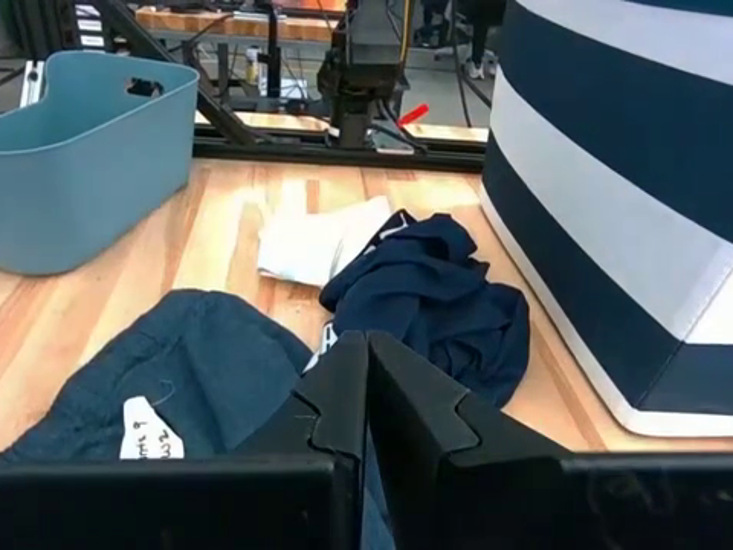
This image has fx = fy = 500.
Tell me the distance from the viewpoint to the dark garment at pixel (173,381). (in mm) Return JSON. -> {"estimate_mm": 299}
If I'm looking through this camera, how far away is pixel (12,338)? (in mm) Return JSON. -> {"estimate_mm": 334}
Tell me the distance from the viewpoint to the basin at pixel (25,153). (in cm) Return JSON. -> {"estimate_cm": 31.3}
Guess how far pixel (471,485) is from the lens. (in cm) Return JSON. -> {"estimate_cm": 5.3}
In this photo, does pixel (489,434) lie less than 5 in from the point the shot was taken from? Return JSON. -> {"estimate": true}
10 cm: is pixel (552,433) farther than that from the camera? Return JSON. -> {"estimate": true}
